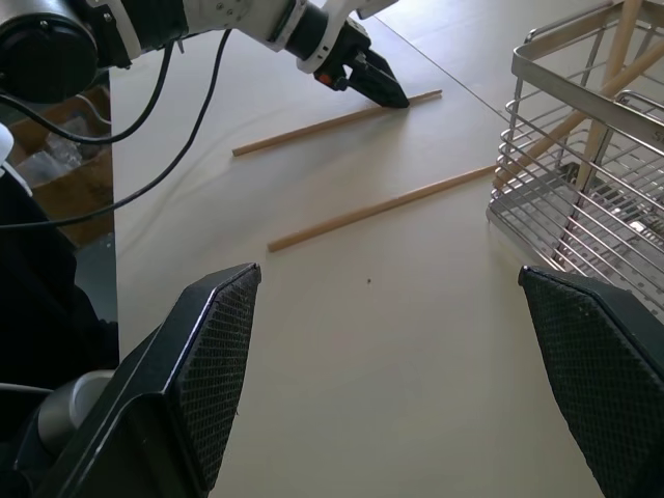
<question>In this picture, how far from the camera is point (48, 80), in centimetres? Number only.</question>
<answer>26.9</answer>
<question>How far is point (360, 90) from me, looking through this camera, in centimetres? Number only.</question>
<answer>42.8</answer>
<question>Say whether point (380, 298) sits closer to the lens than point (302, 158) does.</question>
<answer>Yes</answer>
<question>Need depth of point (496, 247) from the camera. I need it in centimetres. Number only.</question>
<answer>31.2</answer>
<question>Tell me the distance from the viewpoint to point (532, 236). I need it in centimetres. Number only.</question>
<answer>30.5</answer>
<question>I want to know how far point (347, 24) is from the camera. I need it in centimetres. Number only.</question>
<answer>38.1</answer>
